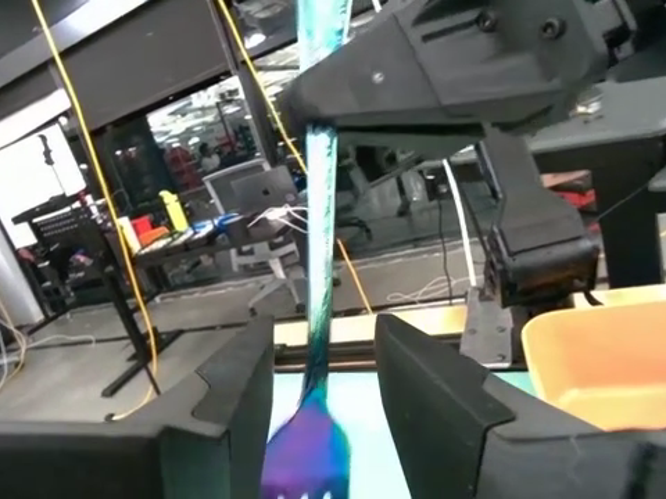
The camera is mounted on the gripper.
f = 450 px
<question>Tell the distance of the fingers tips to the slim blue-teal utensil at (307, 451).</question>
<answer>It's 34mm.</answer>
